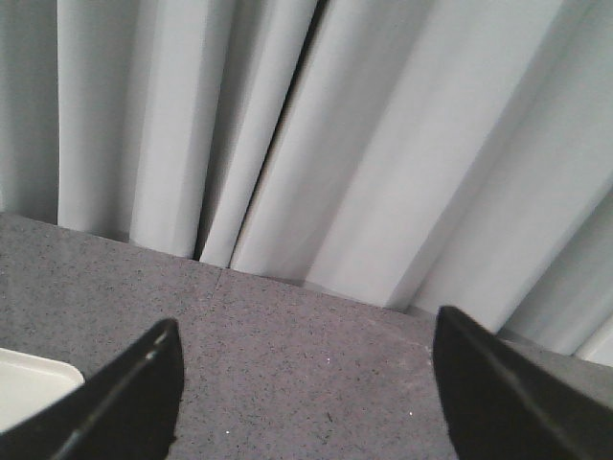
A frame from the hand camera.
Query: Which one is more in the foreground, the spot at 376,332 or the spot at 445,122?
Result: spot at 445,122
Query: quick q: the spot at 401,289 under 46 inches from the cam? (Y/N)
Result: Y
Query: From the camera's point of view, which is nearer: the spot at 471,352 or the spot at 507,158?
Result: spot at 471,352
